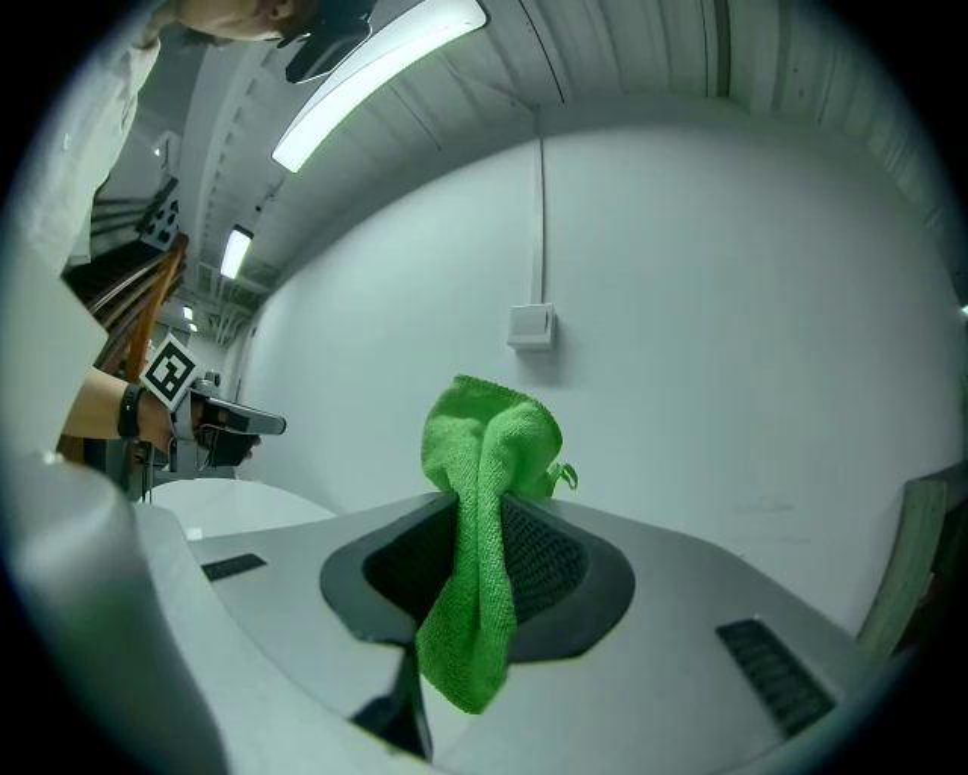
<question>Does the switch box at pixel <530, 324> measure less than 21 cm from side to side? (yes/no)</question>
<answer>Yes</answer>
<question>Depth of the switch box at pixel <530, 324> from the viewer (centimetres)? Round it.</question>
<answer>44</answer>
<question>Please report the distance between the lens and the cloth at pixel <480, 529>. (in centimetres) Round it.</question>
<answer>10</answer>
